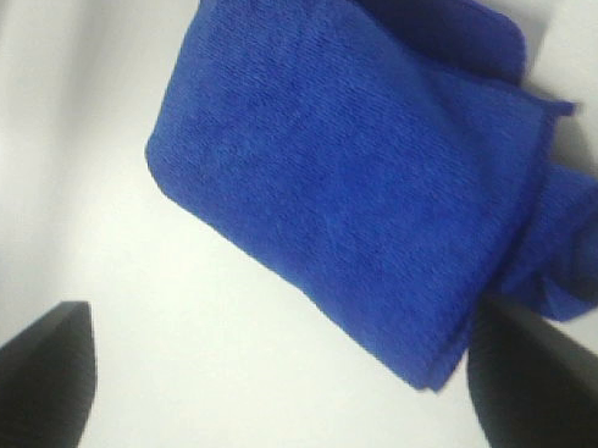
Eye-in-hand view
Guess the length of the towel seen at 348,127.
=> 18.5 centimetres.
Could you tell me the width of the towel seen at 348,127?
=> 12.1 centimetres.
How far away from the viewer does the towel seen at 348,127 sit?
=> 21.1 centimetres.
